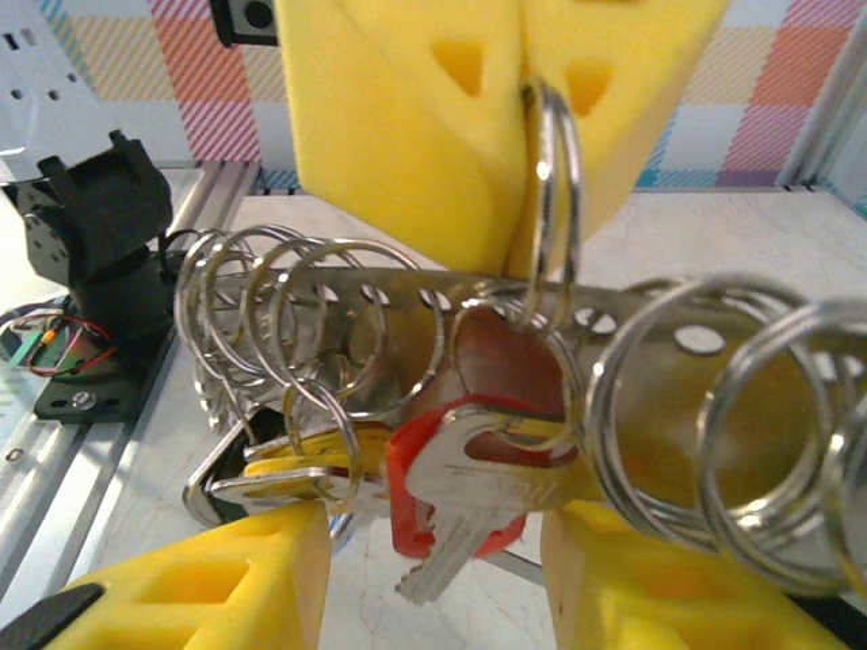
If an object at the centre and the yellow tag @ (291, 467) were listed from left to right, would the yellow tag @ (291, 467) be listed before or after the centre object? before
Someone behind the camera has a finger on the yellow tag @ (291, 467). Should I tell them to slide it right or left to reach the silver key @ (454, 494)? right
